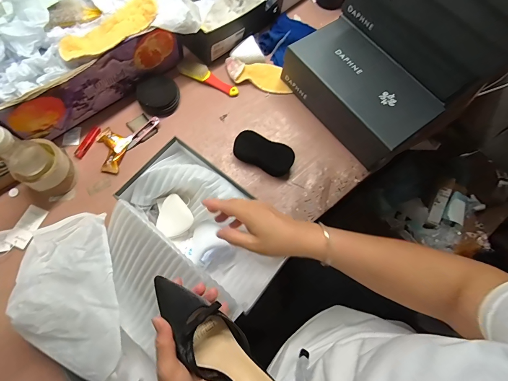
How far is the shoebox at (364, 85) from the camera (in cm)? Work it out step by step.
Edges: (306, 36), (409, 139)
True size ≈ 31.6 cm
Size in pixels = sqrt((409 - 306)^2 + (139 - 36)^2) = 146 px
Focal length ≈ 290 px
Distance from the camera = focal length * true size / size in pixels = 290 * 31.6 / 146 = 62.8 cm
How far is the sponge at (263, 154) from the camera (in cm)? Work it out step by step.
Edges: (235, 139), (292, 165)
True size ≈ 13.3 cm
Size in pixels = sqrt((292 - 235)^2 + (165 - 139)^2) = 63 px
Distance from the camera = focal length * true size / size in pixels = 290 * 13.3 / 63 = 61.2 cm
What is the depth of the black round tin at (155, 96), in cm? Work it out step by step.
Edges: (135, 95), (180, 95)
True size ≈ 10.0 cm
Size in pixels = 180 - 135 = 45 px
Distance from the camera = focal length * true size / size in pixels = 290 * 10.0 / 45 = 64.4 cm
